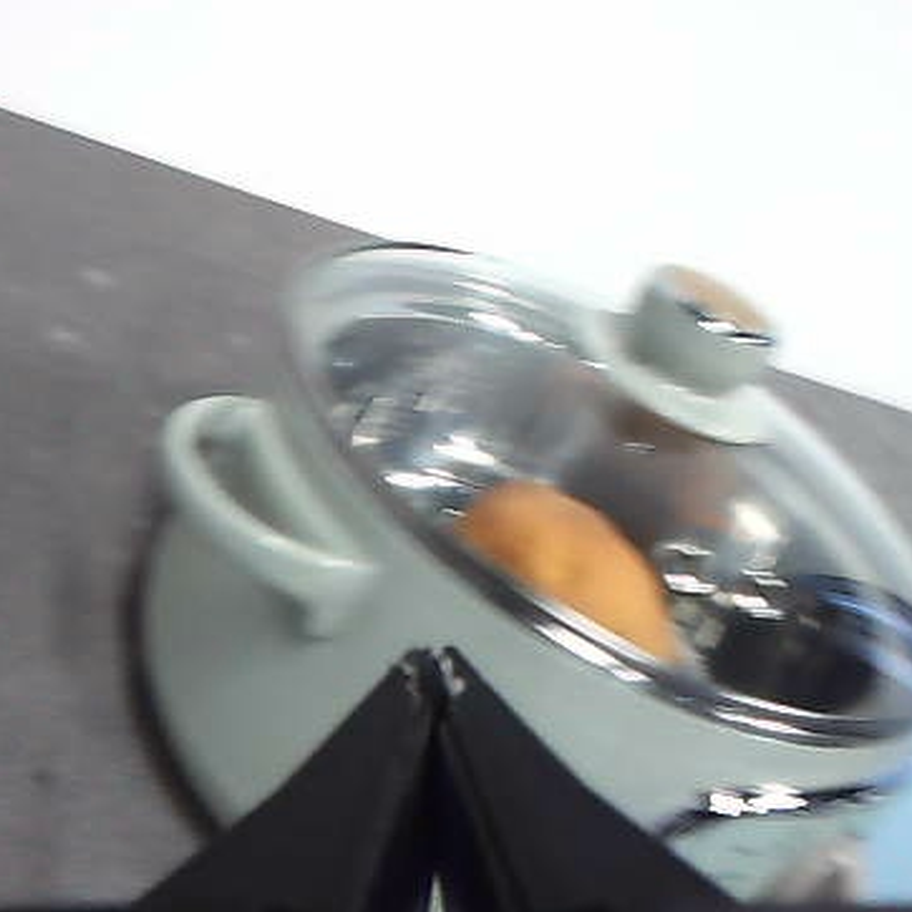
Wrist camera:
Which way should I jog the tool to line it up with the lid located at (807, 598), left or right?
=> right
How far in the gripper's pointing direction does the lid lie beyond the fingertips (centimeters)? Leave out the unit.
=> 26
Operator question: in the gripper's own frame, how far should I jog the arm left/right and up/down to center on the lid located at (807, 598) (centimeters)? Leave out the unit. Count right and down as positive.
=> (14, 13)
